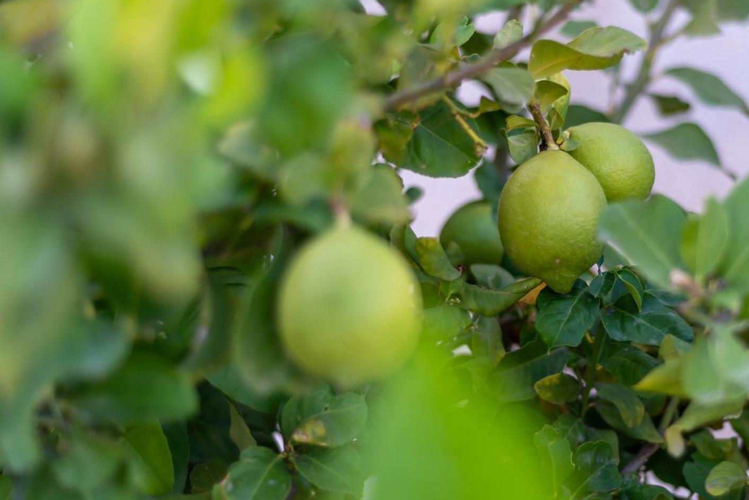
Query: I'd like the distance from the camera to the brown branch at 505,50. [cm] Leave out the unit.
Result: 57.2
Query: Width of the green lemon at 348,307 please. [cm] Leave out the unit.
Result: 6.1
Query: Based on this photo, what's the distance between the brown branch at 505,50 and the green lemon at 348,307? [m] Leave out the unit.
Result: 0.165
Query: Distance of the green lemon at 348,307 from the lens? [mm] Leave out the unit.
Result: 468
